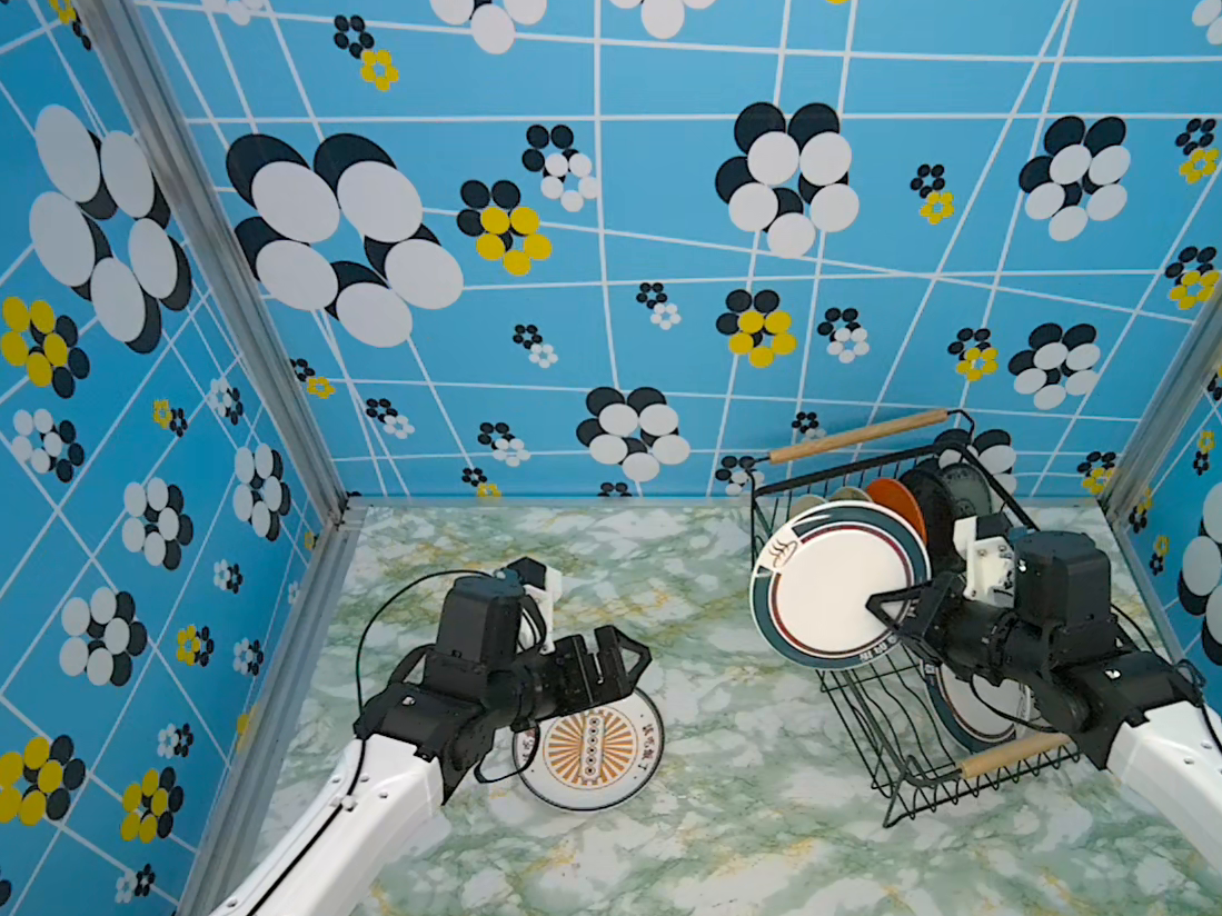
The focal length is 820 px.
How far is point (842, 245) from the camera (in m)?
0.96
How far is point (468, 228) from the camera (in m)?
0.94
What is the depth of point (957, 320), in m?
1.04
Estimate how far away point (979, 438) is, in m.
1.18
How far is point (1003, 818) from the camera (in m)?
0.92
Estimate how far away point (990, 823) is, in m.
0.92
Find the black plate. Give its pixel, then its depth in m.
(929, 486), 1.039 m
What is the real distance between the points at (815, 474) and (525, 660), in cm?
52.3
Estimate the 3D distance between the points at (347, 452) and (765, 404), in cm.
61.0
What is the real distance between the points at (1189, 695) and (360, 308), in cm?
96.0
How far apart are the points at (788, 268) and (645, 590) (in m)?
0.45
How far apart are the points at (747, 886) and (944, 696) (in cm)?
33.1
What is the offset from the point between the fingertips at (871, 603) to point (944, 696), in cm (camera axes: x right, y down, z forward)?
13.5, 12.0, 19.1
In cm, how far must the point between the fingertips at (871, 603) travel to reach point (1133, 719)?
28.7
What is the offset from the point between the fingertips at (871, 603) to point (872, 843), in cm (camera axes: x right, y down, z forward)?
2.6, 26.9, 10.4
